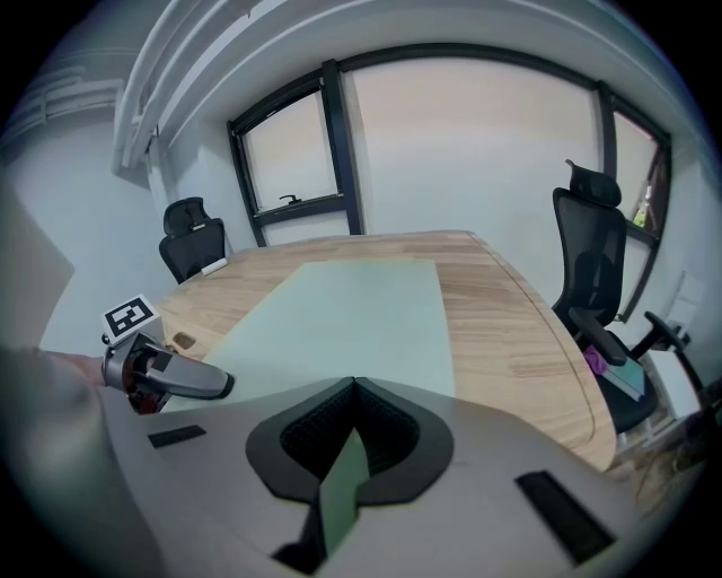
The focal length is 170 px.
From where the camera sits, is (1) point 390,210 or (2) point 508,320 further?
(1) point 390,210

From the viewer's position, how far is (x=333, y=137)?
74.0cm

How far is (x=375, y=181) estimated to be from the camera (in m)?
0.87

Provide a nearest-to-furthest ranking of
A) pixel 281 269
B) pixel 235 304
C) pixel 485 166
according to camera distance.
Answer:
pixel 235 304 < pixel 281 269 < pixel 485 166

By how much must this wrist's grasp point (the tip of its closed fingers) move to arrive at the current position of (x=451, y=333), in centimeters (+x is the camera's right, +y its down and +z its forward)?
(12.6, -0.2, 9.0)

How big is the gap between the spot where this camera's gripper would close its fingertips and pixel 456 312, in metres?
0.20

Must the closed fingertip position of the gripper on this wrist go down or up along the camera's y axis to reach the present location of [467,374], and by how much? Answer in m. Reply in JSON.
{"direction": "down", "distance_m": 0.030}

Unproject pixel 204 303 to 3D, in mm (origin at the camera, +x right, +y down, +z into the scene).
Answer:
(-441, 29, 398)

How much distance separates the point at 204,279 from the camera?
2.017ft

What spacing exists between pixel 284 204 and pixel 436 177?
1010mm

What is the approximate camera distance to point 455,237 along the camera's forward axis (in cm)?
53.4

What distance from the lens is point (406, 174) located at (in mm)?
797

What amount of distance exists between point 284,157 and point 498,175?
4.192 ft

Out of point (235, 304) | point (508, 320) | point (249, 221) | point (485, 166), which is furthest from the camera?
point (249, 221)

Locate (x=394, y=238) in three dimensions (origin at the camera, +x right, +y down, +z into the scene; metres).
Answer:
(0.135, -0.198, 0.602)

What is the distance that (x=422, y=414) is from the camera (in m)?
0.06

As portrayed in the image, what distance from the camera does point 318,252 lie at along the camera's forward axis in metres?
0.59

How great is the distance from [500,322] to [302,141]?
1.28 meters

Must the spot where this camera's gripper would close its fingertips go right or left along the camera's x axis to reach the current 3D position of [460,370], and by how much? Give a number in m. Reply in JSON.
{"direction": "right", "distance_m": 0.114}

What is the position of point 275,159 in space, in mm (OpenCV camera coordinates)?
(-561, -918, 938)

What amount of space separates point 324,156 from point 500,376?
47.61 inches

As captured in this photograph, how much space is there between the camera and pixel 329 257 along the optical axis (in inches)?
20.27

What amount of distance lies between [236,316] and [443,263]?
0.47 m

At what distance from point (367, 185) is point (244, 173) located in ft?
3.14

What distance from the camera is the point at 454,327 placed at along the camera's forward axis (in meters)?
0.20

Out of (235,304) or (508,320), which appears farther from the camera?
(235,304)
